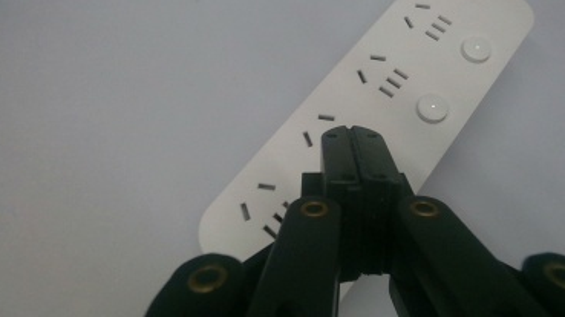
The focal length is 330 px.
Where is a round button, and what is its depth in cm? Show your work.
Pixel: (432, 104)
Edge pixels: (417, 108), (447, 108)
Size in the image = 447 - 417 = 30 px
Actual size ≈ 1.4 cm
Depth = focal length × actual size / size in the image = 330 × 1.4 / 30 = 15.4 cm
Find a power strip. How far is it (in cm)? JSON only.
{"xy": [404, 88], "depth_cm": 15.7}
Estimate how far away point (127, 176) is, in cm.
17.5
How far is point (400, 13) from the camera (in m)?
0.173
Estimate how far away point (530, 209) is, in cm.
16.8
